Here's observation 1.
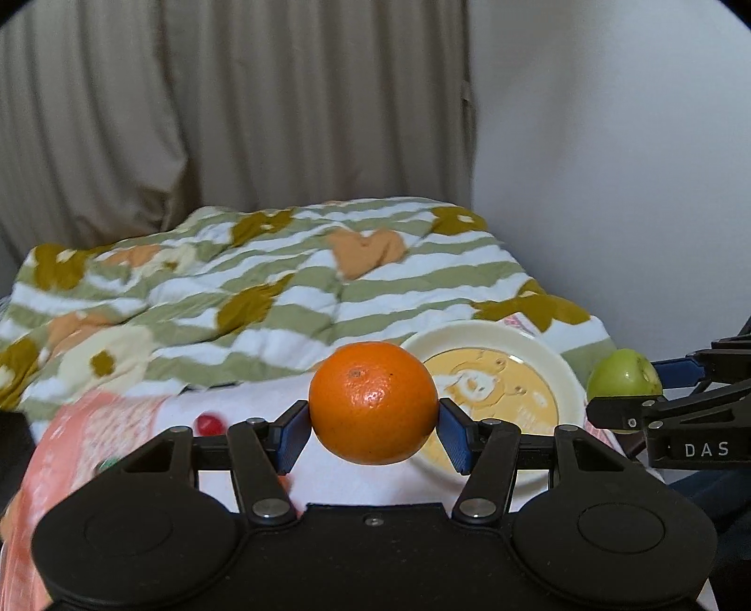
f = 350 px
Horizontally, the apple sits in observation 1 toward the right.
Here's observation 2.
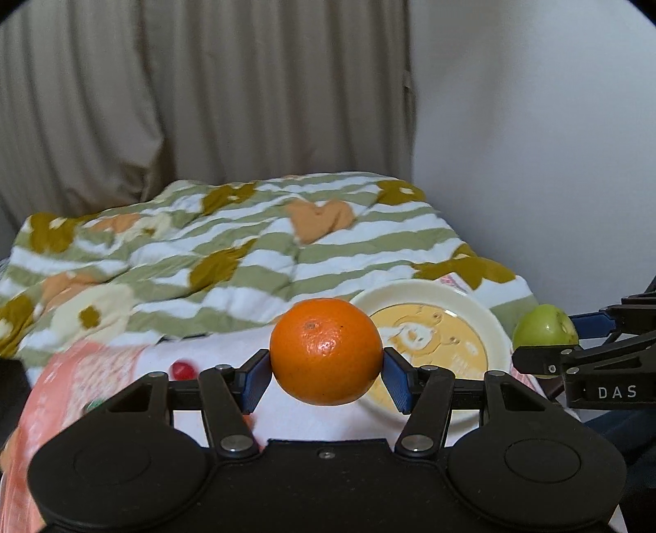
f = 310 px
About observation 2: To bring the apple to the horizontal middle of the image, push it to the left.
